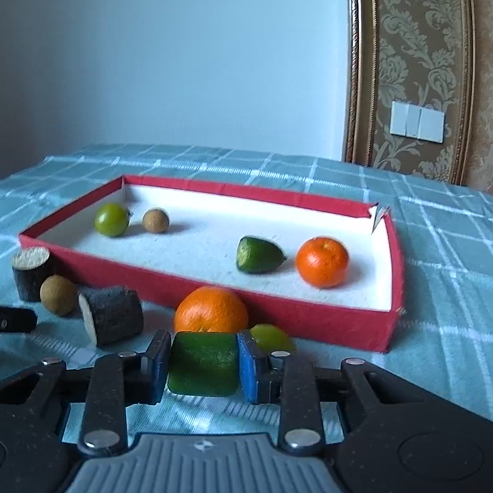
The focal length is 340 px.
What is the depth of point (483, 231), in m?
0.36
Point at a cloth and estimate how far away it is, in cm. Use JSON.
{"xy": [484, 328], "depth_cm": 20.4}
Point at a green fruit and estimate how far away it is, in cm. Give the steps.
Position in the image: (258, 255)
Edge pixels: (236, 252), (284, 260)
Apparent size = sqrt((284 - 236)^2 + (260 - 252)^2) = 49 px
Physical size: about 4.1 cm
Distance = focal length * physical size / apparent size = 340 * 4.1 / 49 = 28.4 cm
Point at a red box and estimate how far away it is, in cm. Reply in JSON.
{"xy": [306, 315], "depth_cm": 20.0}
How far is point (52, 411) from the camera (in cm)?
6.7
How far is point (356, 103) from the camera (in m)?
0.73
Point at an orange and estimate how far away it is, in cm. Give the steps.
Position in the image: (210, 307)
Edge pixels: (176, 309), (246, 309)
Apparent size = 246 - 176 = 70 px
Physical size: about 4.0 cm
Distance = focal length * physical size / apparent size = 340 * 4.0 / 70 = 19.4 cm
